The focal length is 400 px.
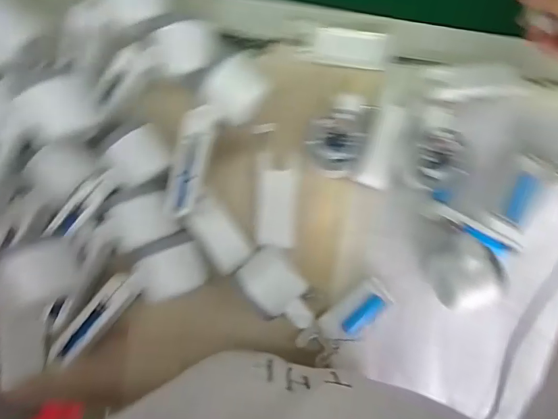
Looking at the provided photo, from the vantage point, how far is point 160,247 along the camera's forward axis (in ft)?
1.250

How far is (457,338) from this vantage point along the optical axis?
1.423 feet

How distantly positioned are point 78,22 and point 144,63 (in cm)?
6.6

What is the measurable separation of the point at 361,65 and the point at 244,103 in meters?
0.128

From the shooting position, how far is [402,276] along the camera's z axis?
433mm

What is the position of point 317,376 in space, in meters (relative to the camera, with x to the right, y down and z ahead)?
(0.033, 0.143, 0.343)

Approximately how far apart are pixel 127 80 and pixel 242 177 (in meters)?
0.143

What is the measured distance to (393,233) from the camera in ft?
1.420

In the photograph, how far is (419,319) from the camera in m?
0.432

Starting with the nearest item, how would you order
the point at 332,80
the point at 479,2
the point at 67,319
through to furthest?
1. the point at 67,319
2. the point at 332,80
3. the point at 479,2

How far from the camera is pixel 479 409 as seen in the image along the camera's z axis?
1.407 ft

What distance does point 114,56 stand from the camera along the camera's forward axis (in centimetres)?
38.1

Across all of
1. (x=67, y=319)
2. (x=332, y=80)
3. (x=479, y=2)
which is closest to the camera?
(x=67, y=319)

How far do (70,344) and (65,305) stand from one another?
36 mm

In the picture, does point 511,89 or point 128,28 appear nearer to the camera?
point 128,28

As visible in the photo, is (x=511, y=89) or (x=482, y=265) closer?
(x=482, y=265)

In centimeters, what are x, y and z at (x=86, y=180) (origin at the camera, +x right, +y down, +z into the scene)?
(-18.1, -2.8, 37.7)

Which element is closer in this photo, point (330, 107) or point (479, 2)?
point (330, 107)

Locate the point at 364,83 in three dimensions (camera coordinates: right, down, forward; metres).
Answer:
(0.088, -0.130, 0.414)

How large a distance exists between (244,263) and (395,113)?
217 mm

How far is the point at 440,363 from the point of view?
431 mm

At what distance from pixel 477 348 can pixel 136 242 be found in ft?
1.227

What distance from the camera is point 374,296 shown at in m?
0.416
